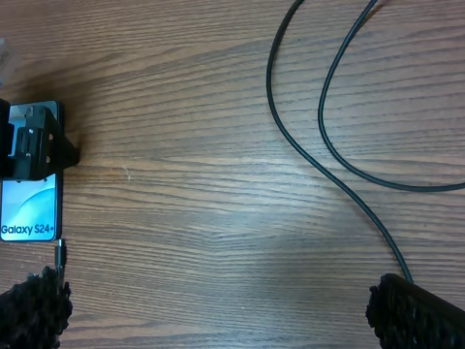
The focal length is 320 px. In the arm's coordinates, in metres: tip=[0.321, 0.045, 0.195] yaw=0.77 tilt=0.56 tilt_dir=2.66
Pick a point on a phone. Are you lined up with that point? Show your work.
Phone: at (31, 198)
Where the gripper would land: (268, 232)
Gap right in the picture: about -0.256 m
Gap up in the picture: about 0.030 m
Picture right, in the arm's axes = (cos(yaw), sin(yaw)) = (cos(0.77), sin(0.77)) = (0.718, 0.696)
Picture up, in the arm's axes = (-sin(yaw), cos(yaw)) = (-0.696, 0.718)
Move = gap right * picture right + gap up * picture up = -0.256 * (0.718, 0.696) + 0.030 * (-0.696, 0.718) = (-0.205, -0.157) m
Goal = tip + move = (0.321, 0.045) + (-0.205, -0.157) = (0.116, -0.112) m
Length of the move = sqrt((-0.205)^2 + (-0.157)^2) = 0.258 m
Lined up (within 0.02 m)? 0.258 >= 0.02, so no
